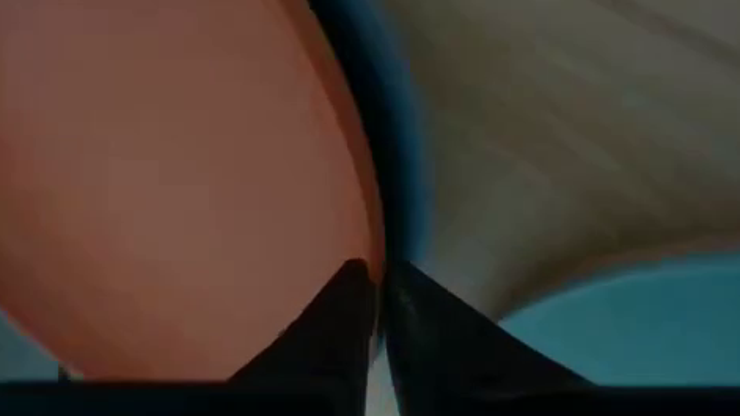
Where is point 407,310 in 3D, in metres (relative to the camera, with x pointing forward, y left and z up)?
(0.084, -0.006, -0.017)

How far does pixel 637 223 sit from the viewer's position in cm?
12.7

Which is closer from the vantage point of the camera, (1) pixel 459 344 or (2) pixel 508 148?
(1) pixel 459 344

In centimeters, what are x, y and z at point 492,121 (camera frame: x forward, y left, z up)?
(13.2, -3.1, 2.2)

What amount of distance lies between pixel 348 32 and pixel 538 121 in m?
0.056

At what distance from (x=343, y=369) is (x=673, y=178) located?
0.316 feet

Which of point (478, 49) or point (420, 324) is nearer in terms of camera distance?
point (420, 324)

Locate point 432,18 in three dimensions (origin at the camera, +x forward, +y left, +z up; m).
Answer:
(0.129, -0.016, 0.048)

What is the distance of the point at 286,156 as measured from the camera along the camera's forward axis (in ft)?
0.442

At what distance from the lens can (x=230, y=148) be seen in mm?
144

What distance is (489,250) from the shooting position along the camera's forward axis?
0.146 metres

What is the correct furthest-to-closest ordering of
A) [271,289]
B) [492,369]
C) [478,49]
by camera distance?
[271,289] > [478,49] > [492,369]

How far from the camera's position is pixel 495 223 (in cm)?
14.2

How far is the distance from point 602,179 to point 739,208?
2.8cm

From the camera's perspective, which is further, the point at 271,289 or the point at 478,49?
the point at 271,289

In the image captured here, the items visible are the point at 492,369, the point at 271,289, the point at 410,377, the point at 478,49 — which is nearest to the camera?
the point at 492,369

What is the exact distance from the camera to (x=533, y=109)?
127mm

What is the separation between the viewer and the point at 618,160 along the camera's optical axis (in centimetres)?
12.3

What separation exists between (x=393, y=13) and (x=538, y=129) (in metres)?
0.048

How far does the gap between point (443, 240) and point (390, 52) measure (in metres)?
0.056

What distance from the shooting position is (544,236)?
0.451ft

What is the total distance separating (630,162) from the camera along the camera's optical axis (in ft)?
0.401
